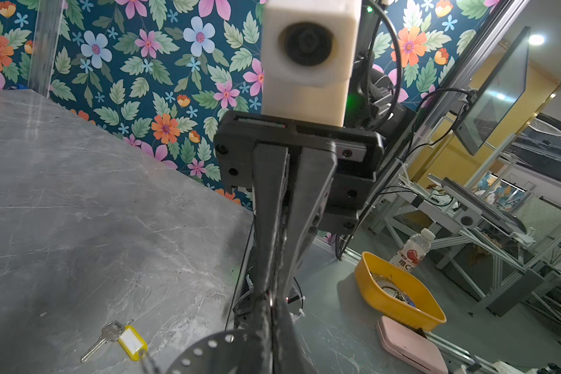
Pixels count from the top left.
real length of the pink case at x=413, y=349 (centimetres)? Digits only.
17.4
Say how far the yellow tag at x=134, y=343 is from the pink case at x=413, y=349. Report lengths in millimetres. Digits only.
576
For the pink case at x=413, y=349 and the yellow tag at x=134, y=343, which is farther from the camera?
pink case
